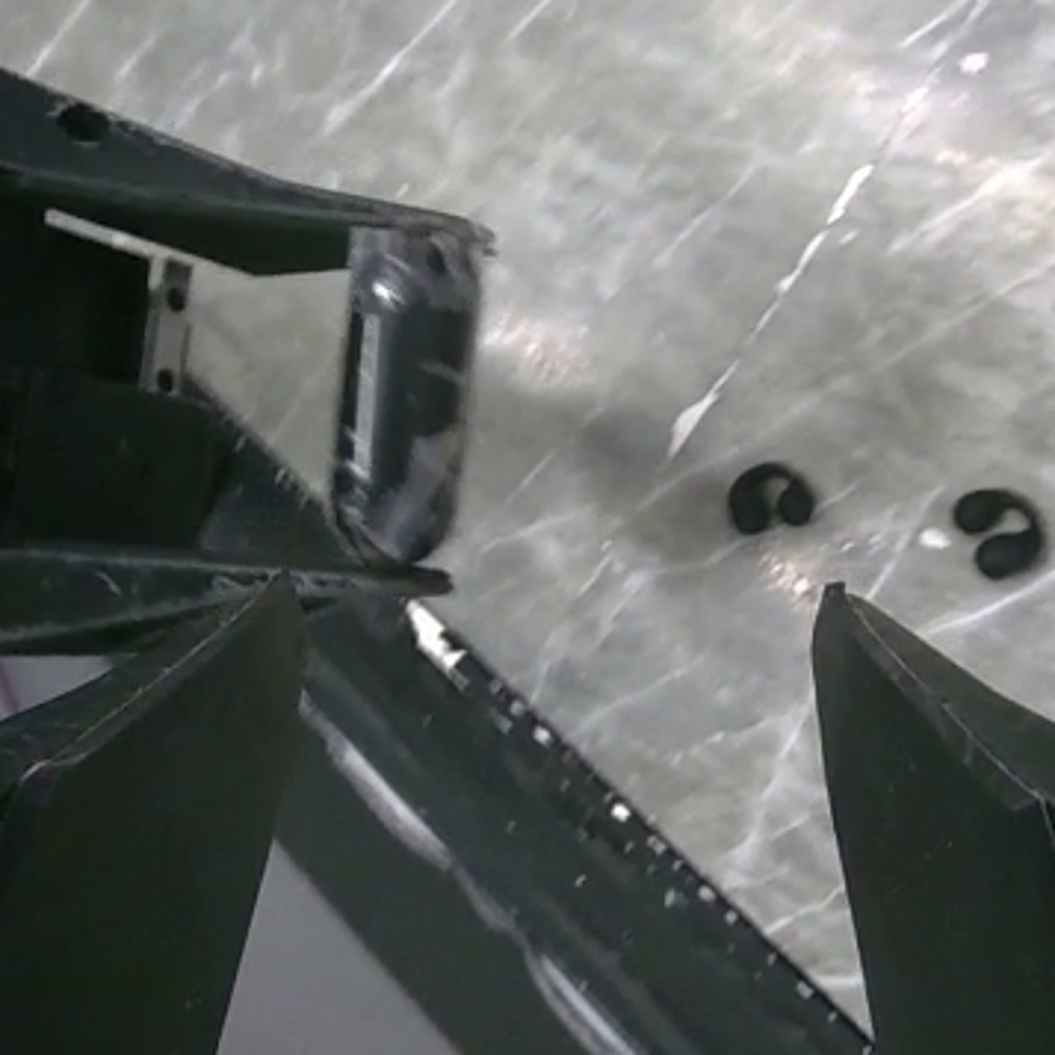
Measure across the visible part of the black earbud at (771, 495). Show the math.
True size: about 2.6 cm
Edge pixels: (729, 504), (810, 488)
Size in the image = sqrt((810 - 729)^2 + (504 - 488)^2) = 83 px
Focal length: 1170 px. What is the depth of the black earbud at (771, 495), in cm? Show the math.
Depth = focal length * true size / size in the image = 1170 * 2.6 / 83 = 36.7 cm
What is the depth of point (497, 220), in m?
0.421
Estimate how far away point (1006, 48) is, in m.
0.341
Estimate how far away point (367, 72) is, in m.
0.449
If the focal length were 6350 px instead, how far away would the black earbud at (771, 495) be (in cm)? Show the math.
Depth = focal length * true size / size in the image = 6350 * 2.6 / 83 = 198.9 cm
